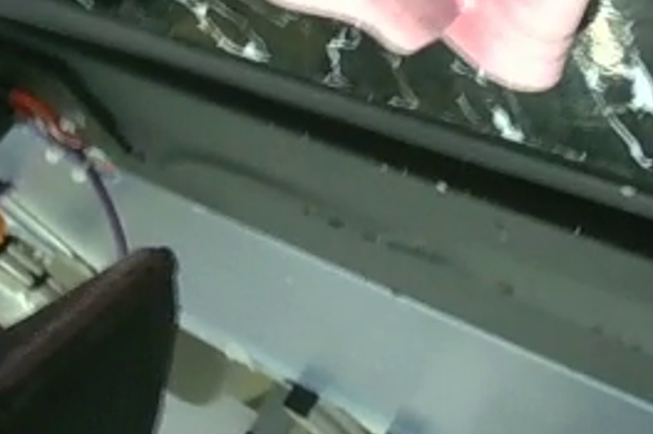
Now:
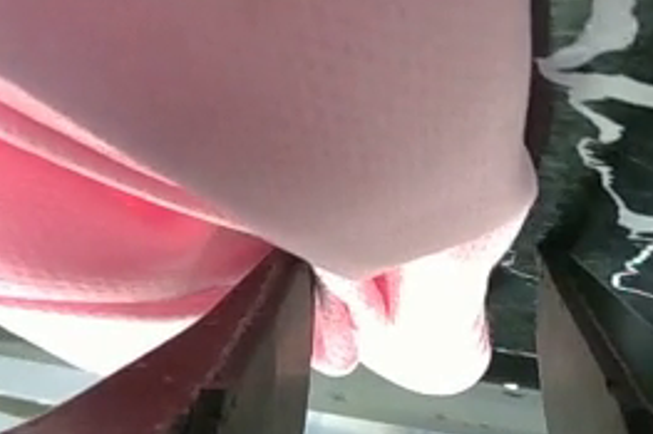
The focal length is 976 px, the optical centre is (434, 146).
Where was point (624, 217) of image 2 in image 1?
out of view
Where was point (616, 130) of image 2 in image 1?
out of view
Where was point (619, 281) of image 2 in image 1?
out of view
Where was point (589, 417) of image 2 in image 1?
on the gripper
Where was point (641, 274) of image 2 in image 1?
out of view
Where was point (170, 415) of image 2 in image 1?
on the gripper
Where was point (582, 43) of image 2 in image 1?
out of view
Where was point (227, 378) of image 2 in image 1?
on the gripper
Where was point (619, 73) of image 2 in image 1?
out of view
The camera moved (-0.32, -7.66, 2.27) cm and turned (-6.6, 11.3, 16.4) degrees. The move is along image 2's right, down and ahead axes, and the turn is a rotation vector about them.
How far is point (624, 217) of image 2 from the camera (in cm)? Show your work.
Same point in image 1: out of view, so can't triangulate
Depth by eye ~ 12.7 cm
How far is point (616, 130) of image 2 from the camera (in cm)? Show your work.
Same point in image 1: out of view, so can't triangulate
Depth by eye ~ 10.2 cm
